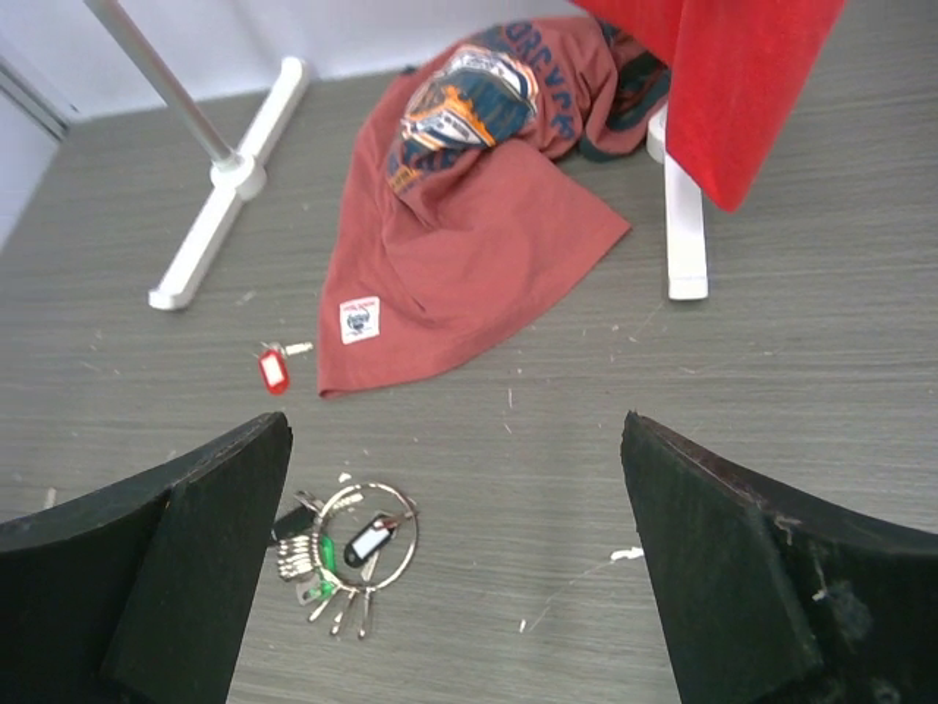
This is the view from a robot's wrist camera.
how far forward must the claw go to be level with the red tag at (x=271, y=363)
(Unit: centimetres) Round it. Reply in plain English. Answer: The approach-axis offset between the TCP and the red tag at (x=271, y=363) is 27 centimetres.
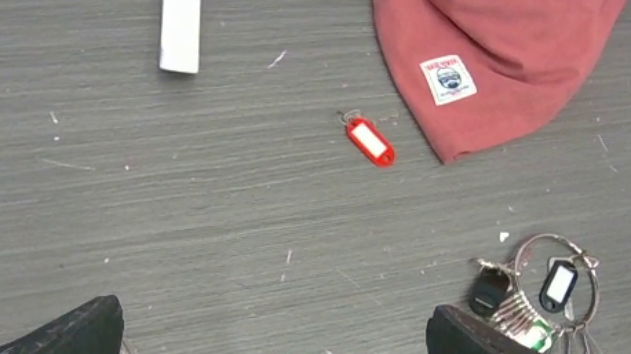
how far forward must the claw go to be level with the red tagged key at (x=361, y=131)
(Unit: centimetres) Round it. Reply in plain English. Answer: The approach-axis offset between the TCP and the red tagged key at (x=361, y=131) is 28 centimetres.
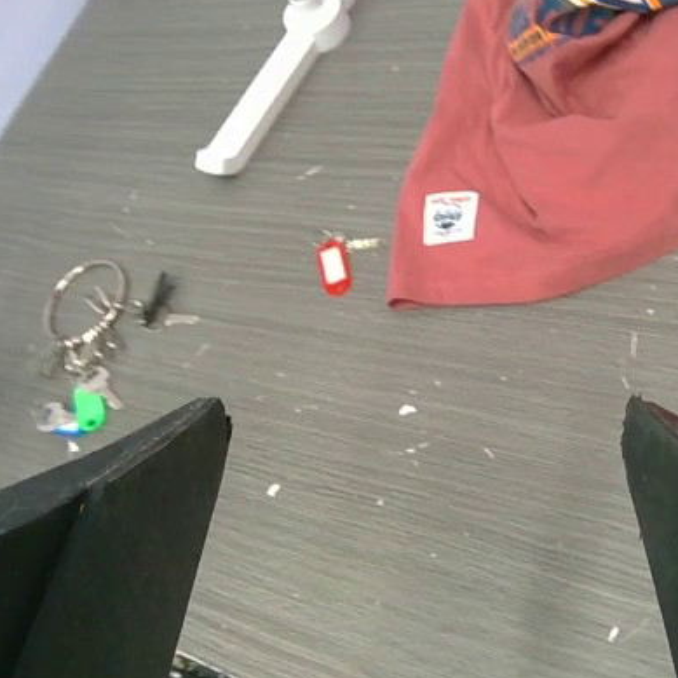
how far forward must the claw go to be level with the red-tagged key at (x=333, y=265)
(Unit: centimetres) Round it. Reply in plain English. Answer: The approach-axis offset between the TCP and the red-tagged key at (x=333, y=265) is 30 centimetres.
